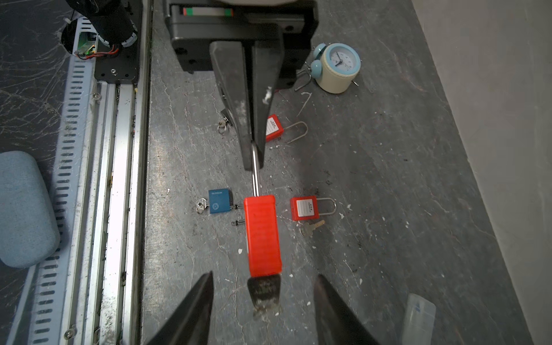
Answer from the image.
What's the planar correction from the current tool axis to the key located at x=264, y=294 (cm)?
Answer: right: 0.2 cm and down: 3.7 cm
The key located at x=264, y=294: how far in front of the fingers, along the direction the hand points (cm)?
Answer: 1.8 cm
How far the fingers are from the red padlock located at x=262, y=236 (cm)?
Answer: 3.2 cm
